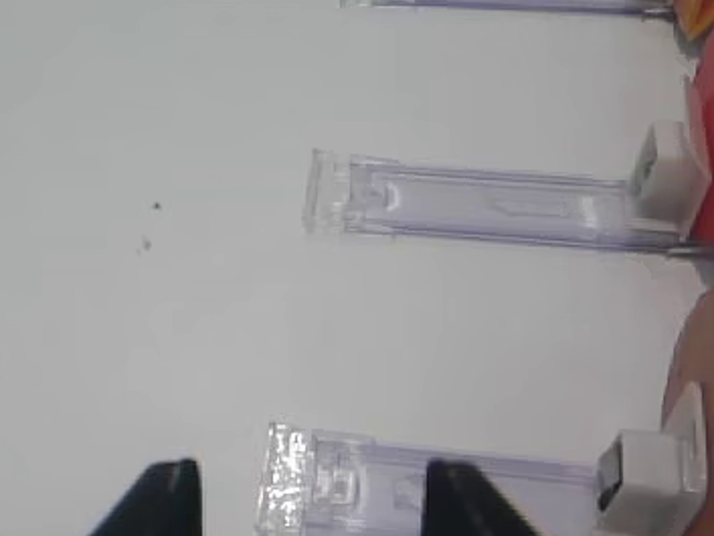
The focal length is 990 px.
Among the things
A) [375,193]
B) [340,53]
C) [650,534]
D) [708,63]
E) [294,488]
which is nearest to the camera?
[650,534]

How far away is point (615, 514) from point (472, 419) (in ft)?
0.199

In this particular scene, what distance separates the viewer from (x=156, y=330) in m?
0.368

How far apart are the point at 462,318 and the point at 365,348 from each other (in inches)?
1.52

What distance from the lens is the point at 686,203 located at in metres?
0.371

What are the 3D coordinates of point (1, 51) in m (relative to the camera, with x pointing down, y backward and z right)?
(-0.101, -0.456, -0.166)

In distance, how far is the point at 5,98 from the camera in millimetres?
438

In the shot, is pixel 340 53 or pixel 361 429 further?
pixel 340 53

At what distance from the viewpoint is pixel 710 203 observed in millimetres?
358

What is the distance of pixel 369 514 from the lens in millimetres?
327

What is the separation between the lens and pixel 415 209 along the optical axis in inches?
15.77

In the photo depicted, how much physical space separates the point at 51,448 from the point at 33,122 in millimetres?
159

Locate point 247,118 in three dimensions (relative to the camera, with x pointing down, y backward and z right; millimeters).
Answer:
(-65, -431, -48)

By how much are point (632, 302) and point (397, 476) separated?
113 millimetres

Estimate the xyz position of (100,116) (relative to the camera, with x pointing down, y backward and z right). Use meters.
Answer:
(-0.067, -0.432, -0.113)

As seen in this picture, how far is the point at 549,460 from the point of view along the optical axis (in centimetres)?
33.9

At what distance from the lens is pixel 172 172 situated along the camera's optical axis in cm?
41.3

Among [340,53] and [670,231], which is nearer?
[670,231]

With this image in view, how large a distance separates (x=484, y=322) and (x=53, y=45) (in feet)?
0.796

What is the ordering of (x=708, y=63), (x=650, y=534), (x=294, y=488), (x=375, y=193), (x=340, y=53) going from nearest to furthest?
(x=650, y=534)
(x=294, y=488)
(x=708, y=63)
(x=375, y=193)
(x=340, y=53)

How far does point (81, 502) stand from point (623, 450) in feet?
0.575

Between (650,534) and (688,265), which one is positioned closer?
(650,534)

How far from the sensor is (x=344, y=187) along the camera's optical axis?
408 millimetres
